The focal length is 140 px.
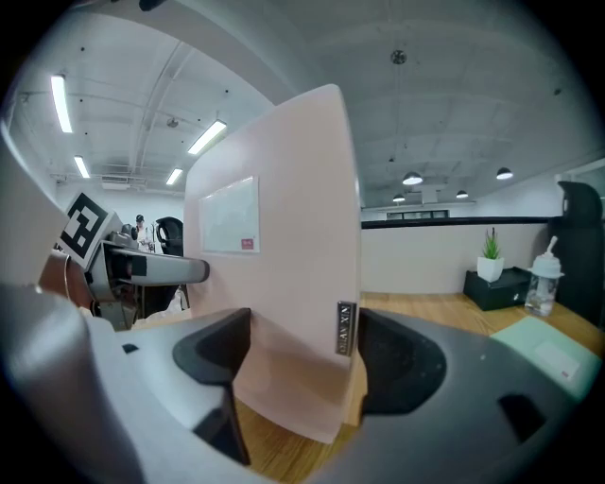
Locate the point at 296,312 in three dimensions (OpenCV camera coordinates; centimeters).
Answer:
(-0.4, 4.0, 7.3)

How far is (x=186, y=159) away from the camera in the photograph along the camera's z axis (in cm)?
307.3

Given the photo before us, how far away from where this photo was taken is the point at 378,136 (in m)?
2.836

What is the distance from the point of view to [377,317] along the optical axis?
0.066m

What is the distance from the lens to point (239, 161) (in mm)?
88

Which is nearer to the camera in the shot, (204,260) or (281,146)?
(281,146)

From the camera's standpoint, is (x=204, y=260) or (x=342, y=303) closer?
(x=342, y=303)

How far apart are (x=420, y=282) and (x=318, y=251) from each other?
0.531 meters

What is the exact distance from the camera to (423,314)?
0.288m

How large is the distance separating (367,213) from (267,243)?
628.8cm

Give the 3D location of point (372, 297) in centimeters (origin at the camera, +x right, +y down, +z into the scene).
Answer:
(23.9, 19.5, 43.9)

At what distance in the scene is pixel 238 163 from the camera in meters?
0.089

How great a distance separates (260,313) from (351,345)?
0.058 metres

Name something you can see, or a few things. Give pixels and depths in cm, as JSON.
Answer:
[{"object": "small metal tag", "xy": [347, 330], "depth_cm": 6.2}]

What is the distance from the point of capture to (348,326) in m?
0.062

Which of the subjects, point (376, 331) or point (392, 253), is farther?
point (392, 253)

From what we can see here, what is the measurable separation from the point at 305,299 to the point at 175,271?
12.0cm

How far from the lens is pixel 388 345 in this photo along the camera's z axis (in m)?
0.053
